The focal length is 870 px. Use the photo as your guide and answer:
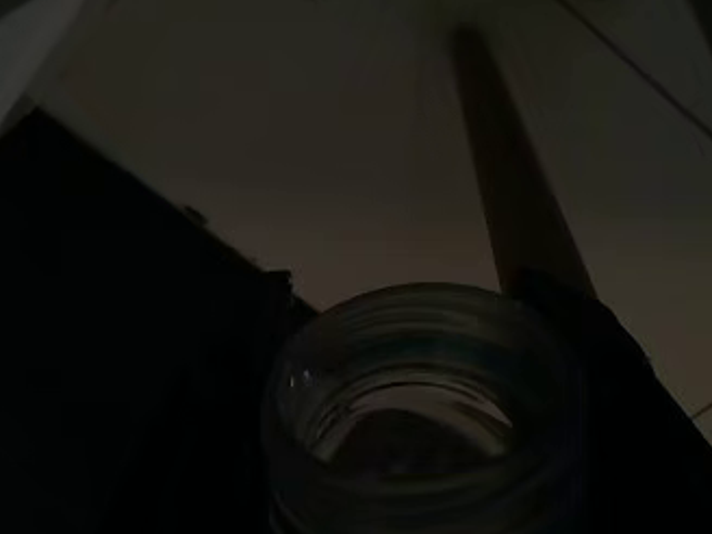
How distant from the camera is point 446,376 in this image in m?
0.089

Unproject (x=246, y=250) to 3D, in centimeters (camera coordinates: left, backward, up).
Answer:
(8.8, -71.4, 1.5)

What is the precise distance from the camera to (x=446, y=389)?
0.088 meters

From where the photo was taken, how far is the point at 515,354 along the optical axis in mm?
86

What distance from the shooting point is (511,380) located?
86 millimetres

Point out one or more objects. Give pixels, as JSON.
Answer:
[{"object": "clear glass jar", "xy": [428, 446]}]

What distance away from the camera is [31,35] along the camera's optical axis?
0.480m

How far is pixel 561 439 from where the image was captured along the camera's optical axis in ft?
0.252

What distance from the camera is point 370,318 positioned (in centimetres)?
9.2

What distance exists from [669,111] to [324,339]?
0.562 m

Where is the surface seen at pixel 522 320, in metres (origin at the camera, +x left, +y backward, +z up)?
(-0.016, -0.087, -0.005)

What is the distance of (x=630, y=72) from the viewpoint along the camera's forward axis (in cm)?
58.7
